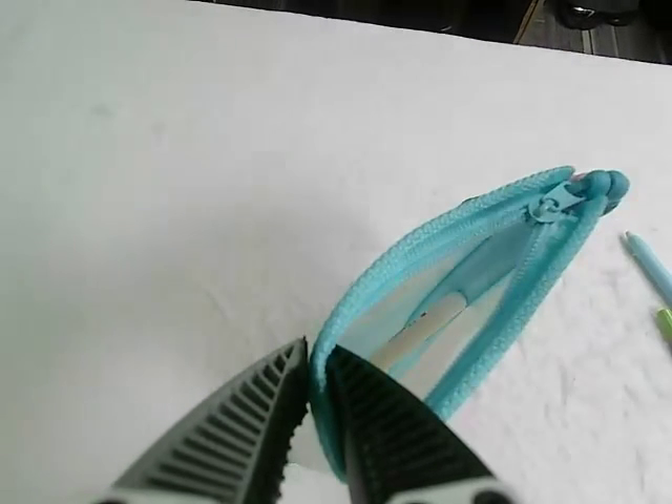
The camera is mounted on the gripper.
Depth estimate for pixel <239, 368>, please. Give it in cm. 32.8
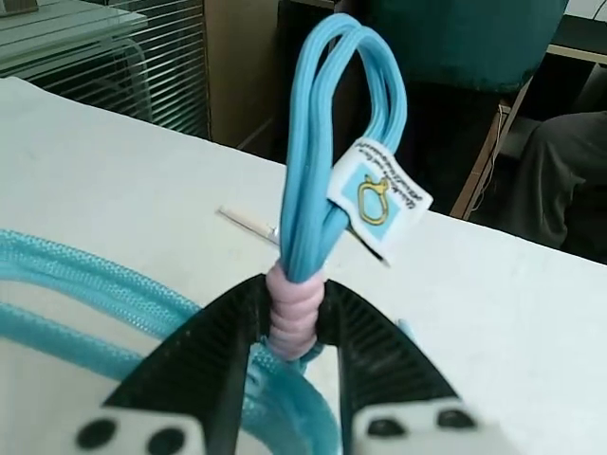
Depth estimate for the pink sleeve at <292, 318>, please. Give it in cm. 13.0
